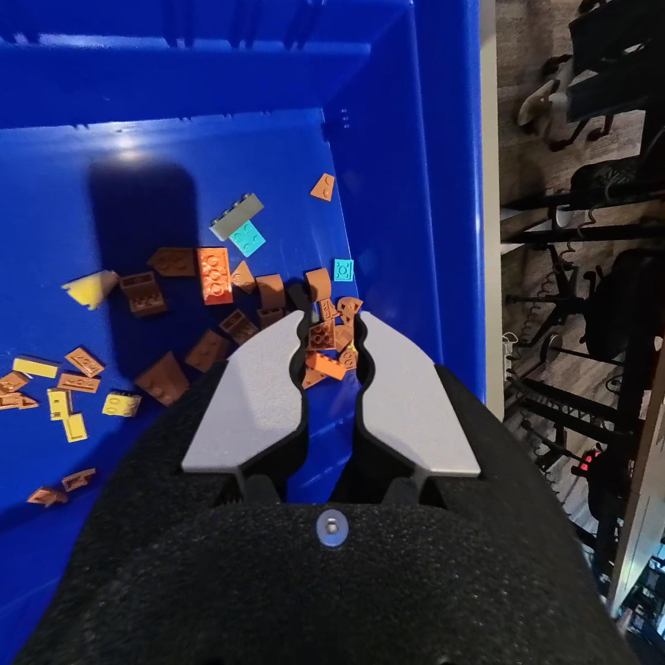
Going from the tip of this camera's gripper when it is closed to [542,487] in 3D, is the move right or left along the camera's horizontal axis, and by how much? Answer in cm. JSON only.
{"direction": "right", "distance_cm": 4.6}

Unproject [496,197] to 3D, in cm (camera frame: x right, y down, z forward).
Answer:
(16.4, -13.6, 28.0)

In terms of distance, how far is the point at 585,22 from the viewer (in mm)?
1225

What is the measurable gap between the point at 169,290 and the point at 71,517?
136 millimetres

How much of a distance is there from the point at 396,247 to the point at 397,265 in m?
0.01

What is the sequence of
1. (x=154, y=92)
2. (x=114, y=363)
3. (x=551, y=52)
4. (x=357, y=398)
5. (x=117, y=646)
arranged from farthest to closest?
(x=551, y=52) > (x=114, y=363) > (x=154, y=92) > (x=357, y=398) > (x=117, y=646)

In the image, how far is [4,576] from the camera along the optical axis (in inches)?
5.19

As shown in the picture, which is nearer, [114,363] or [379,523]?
[379,523]

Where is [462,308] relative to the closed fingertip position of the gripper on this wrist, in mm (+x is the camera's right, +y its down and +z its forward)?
(71, -5, 7)

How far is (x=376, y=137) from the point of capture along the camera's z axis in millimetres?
154

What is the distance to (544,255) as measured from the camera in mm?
1774

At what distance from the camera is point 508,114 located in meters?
1.36

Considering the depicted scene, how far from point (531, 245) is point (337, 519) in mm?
2102

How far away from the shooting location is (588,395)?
8.937 ft

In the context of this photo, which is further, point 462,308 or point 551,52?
point 551,52

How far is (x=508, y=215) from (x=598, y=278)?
64.6 centimetres

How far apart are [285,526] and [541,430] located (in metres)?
2.90

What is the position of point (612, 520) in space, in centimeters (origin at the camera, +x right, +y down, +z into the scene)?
(159.4, 106.9, 159.0)

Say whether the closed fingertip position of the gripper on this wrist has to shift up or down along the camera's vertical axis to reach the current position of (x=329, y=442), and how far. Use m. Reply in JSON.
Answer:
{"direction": "down", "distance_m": 0.076}

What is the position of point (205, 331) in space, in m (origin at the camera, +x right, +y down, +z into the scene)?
(-0.079, 0.000, 0.173)

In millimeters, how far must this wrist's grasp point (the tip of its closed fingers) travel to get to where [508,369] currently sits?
1936

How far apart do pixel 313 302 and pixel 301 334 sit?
8.9 centimetres

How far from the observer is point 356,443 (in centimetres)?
7.6

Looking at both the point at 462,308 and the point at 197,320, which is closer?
the point at 462,308

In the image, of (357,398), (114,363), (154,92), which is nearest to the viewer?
(357,398)

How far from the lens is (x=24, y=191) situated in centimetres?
12.8

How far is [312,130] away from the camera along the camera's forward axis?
0.591 ft
